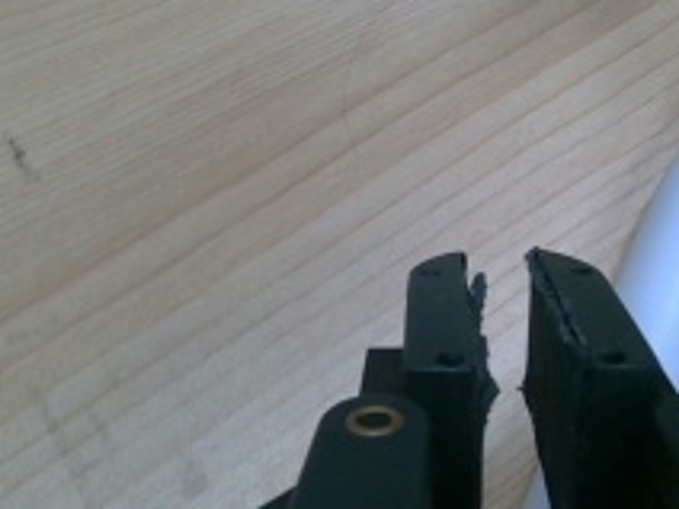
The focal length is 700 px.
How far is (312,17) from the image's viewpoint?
210 mm

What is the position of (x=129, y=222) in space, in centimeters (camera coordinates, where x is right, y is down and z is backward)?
(-5.3, -0.8, -18.6)

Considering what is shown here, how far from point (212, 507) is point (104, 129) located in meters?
0.106

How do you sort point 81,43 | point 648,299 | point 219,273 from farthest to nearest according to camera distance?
point 81,43
point 219,273
point 648,299

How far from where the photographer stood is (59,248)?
7.27 inches

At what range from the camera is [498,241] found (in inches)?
6.84

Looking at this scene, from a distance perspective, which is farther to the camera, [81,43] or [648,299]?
[81,43]

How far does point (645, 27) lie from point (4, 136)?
0.184m

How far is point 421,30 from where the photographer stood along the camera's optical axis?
0.205 m

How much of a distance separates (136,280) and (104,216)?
21 mm

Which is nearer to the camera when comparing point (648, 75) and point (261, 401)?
point (261, 401)

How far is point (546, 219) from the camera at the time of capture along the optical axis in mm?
175

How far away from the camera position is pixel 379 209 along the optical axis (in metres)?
0.181

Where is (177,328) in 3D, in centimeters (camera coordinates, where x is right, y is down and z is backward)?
(-3.8, 1.8, -17.2)

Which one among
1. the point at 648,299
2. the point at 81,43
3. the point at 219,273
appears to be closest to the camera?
the point at 648,299

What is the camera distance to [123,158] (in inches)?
7.65

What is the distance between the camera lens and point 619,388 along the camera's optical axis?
0.235ft

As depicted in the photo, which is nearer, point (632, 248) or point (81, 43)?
point (632, 248)

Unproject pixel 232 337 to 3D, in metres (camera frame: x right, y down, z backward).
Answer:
(-0.025, 0.020, -0.170)

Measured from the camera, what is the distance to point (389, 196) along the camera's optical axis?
0.182m

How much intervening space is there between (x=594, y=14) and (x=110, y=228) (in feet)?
0.492

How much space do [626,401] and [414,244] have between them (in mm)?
106

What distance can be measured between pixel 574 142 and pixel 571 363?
123mm
